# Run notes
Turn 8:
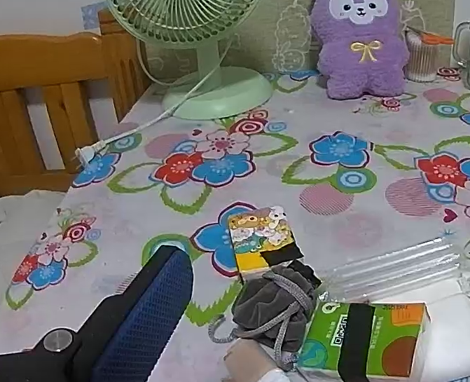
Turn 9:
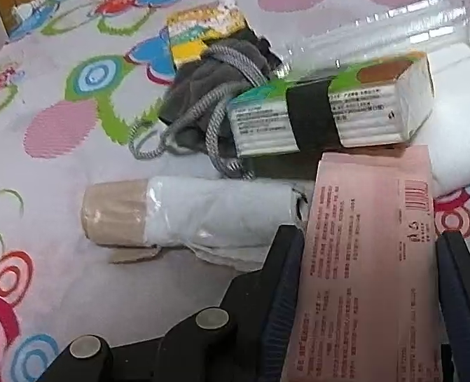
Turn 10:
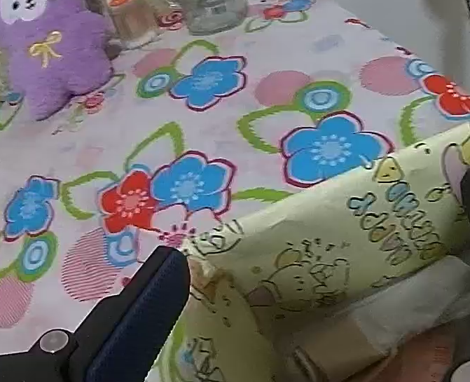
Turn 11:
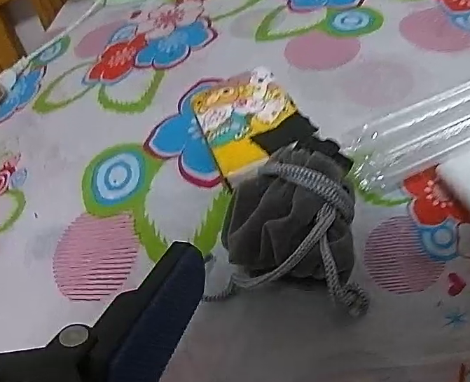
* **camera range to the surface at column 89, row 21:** 44.9 cm
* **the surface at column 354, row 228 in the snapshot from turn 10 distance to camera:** 17.5 cm
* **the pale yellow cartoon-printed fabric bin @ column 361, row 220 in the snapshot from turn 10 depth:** 17.4 cm
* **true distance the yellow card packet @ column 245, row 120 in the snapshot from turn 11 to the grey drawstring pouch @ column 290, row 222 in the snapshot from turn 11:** 7.9 cm
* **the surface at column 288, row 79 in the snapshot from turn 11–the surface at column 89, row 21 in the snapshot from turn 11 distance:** 29.2 cm
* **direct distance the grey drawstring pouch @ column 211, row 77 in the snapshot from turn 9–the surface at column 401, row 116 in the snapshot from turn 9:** 9.4 cm
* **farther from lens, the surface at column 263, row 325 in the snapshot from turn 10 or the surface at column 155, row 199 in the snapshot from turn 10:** the surface at column 155, row 199 in the snapshot from turn 10
